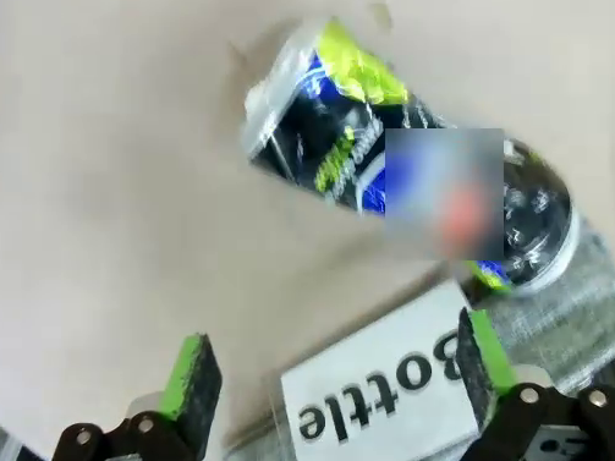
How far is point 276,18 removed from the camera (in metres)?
0.156

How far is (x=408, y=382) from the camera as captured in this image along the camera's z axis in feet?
0.621

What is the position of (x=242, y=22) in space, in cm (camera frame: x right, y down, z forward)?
(-2.5, -8.0, 15.6)

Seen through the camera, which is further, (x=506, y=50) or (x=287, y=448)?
(x=287, y=448)

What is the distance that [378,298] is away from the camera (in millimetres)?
219

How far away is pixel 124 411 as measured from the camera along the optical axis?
0.821ft

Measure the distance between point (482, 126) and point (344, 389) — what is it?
0.457ft

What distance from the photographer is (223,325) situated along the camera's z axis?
0.724 feet

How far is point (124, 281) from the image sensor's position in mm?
206

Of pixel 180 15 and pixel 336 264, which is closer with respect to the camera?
pixel 180 15

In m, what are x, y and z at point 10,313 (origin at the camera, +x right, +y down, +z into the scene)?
(-0.172, 0.049, 0.212)

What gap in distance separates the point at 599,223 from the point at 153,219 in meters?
0.232

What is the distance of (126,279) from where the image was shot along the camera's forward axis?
0.673 ft

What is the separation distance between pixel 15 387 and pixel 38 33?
0.226m

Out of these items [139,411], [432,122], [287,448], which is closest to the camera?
[139,411]

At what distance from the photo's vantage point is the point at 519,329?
0.181m

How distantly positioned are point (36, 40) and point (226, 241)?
12.5 centimetres

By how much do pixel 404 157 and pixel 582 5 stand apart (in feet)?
0.406

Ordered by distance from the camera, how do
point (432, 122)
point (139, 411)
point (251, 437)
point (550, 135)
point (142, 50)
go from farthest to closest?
point (251, 437), point (550, 135), point (142, 50), point (432, 122), point (139, 411)

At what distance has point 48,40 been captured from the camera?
15.1 centimetres

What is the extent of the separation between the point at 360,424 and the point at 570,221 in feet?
0.421

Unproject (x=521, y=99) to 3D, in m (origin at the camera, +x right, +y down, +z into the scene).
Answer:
(0.095, -0.058, 0.175)

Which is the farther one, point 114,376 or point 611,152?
point 114,376
